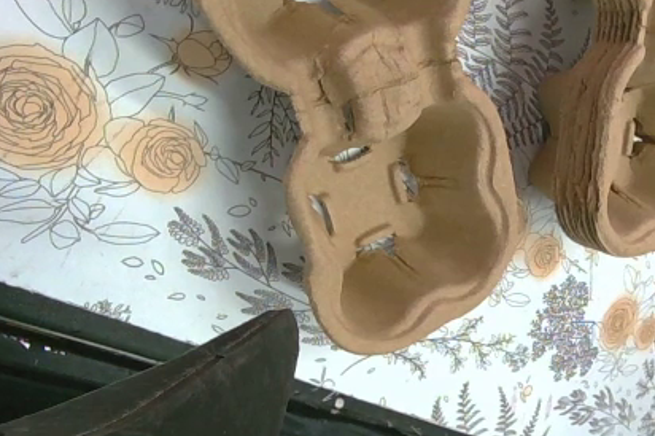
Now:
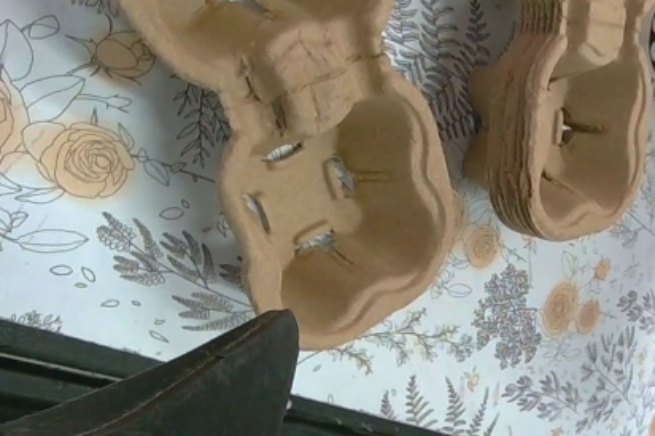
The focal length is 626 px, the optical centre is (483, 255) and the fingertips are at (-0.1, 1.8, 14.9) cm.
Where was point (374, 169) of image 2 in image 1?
[439, 175]
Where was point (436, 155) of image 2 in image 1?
[503, 164]
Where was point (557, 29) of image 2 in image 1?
[635, 38]
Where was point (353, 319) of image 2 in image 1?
[411, 325]
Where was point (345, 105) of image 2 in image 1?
[415, 110]
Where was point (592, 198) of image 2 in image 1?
out of view
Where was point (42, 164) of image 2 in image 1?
[120, 159]
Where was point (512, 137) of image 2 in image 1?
[582, 148]
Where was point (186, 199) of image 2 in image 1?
[253, 198]
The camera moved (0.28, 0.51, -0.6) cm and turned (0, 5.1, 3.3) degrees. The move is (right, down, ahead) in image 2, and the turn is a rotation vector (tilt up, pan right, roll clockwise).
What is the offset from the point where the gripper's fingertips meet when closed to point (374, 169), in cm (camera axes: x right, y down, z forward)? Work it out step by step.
In image 1: (439, 175)
Lens distortion: small
Without the rotation = (439, 175) rotated by (0, -5.1, -3.3) degrees = (378, 178)
Shift in y = 178 - 169 = 9 px, too small to triangulate
Estimated depth ≈ 28.2 cm
Right of the camera = (x - centre x) * depth / focal length = (374 - 483) * 28.2 / 626 = -4.9 cm
Down from the camera = (y - centre y) * depth / focal length = (169 - 255) * 28.2 / 626 = -3.9 cm
Offset = (right, down, depth) - fingertips = (-4.9, -3.9, 28.2) - (-0.1, 1.8, 14.9) = (-4.8, -5.7, 13.3) cm
Between the fingers? no
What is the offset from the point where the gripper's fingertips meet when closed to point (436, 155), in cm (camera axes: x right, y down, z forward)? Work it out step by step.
In image 1: (503, 164)
Lens distortion: small
Without the rotation = (503, 164) rotated by (0, -5.1, -3.3) degrees = (442, 164)
Shift in y = 164 - 155 = 9 px, too small to triangulate
Estimated depth ≈ 27.6 cm
Right of the camera = (x - centre x) * depth / focal length = (436 - 483) * 27.6 / 626 = -2.1 cm
Down from the camera = (y - centre y) * depth / focal length = (155 - 255) * 27.6 / 626 = -4.4 cm
Offset = (right, down, depth) - fingertips = (-2.1, -4.4, 27.6) - (-0.1, 1.8, 14.9) = (-2.0, -6.2, 12.7) cm
Between the fingers? no
